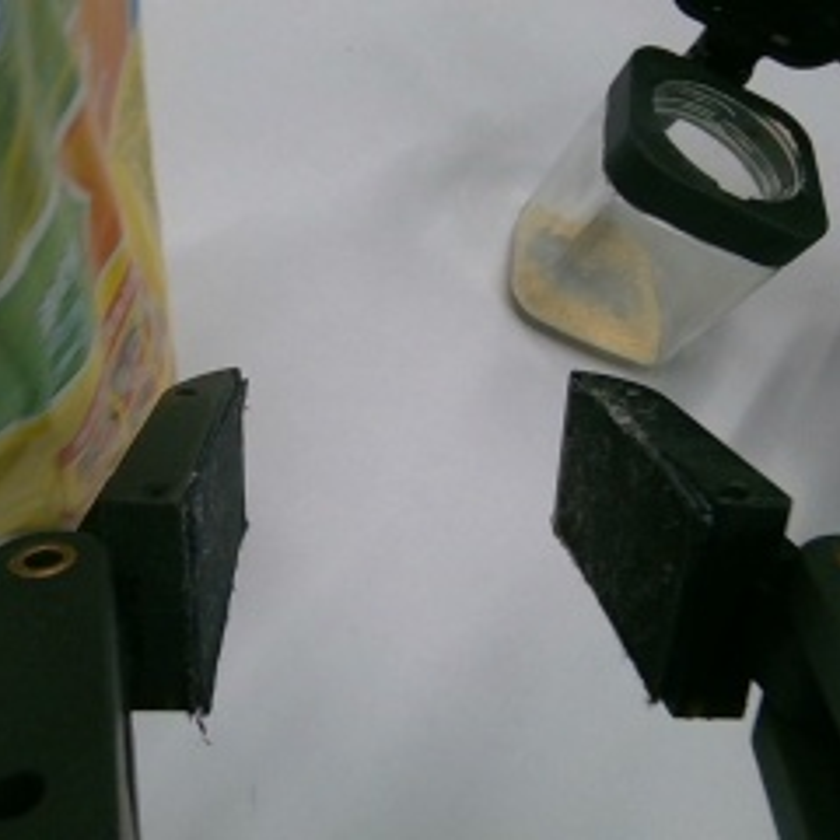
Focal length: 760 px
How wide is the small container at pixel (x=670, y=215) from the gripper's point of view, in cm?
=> It's about 7.9 centimeters across.
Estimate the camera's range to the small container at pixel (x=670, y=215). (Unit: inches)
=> 9.2 inches from the camera.
